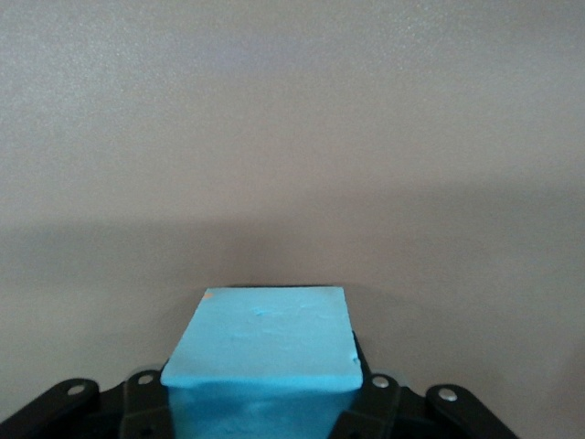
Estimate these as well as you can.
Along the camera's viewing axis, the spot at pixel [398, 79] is 14.7 cm out.
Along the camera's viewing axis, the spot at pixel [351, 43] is 14.3 cm out.
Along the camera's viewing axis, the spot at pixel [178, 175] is 15.6 cm out.
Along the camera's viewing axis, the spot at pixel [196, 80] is 14.7 cm out.
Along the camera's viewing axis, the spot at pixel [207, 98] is 14.8 cm out.
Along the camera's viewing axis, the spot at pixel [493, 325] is 17.5 cm out.
